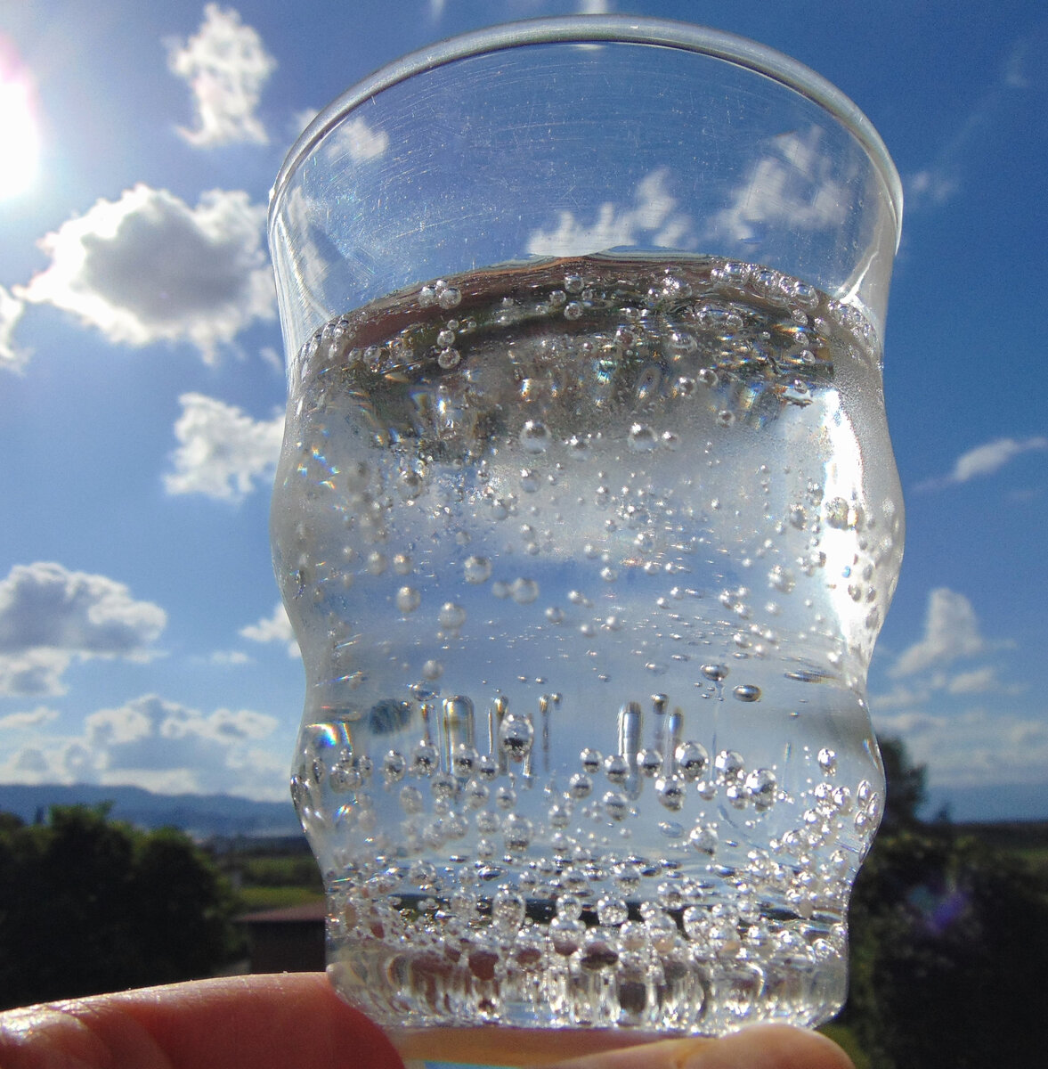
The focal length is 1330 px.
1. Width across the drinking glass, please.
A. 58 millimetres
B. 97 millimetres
A
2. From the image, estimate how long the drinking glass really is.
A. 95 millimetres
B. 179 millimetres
A
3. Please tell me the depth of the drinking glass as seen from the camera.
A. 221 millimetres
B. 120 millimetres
B
